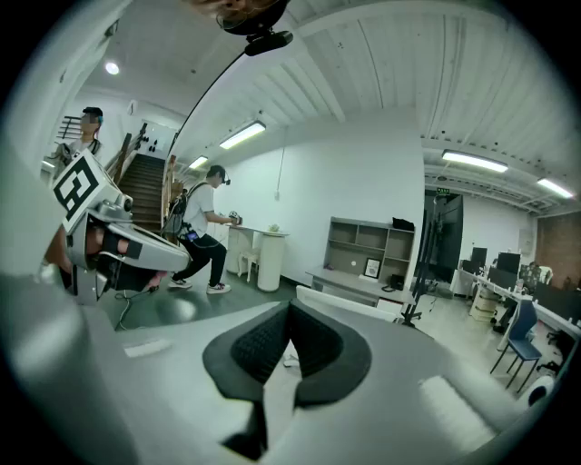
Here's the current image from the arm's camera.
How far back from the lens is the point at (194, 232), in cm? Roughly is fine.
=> 115
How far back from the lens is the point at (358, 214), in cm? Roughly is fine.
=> 144
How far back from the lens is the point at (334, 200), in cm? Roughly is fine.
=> 160
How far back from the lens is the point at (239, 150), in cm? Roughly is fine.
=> 290
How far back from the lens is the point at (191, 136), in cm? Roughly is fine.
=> 225
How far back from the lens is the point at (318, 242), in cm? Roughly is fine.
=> 171
